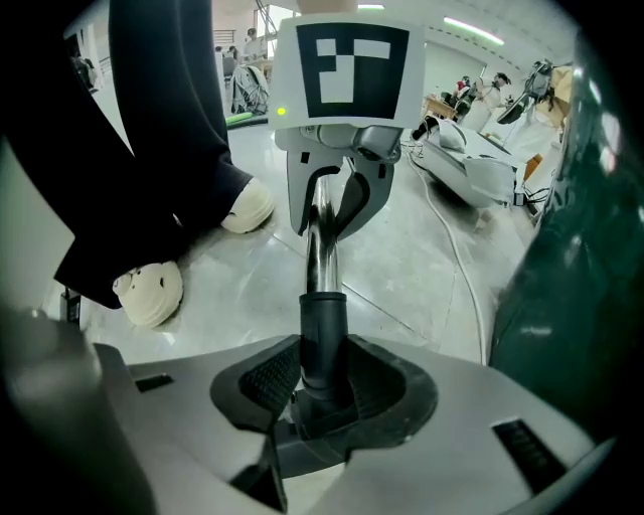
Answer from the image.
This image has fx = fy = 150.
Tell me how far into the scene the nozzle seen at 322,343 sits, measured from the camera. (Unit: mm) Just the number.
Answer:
101
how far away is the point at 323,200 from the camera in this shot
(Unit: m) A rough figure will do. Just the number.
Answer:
0.17
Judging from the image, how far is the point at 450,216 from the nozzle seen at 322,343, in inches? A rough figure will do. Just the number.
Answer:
19
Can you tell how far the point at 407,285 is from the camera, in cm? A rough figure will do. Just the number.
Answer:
23
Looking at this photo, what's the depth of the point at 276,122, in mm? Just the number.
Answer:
73
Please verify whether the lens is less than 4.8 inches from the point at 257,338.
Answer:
no
